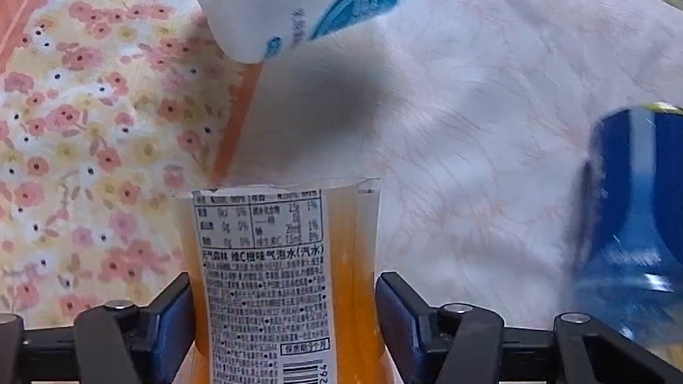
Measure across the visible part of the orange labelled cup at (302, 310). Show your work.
Actual span: about 4.4 cm
Opposite edges: (196, 317), (374, 306)
Span in the image = sqrt((374 - 196)^2 + (317 - 306)^2) = 178 px
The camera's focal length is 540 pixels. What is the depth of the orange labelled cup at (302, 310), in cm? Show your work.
Depth = focal length * actual span / span in the image = 540 * 4.4 / 178 = 13.3 cm
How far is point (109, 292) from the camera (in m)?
0.188
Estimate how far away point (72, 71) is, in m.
0.211
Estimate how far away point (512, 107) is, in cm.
23.0
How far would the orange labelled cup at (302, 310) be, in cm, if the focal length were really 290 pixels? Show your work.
Depth = focal length * actual span / span in the image = 290 * 4.4 / 178 = 7.2 cm
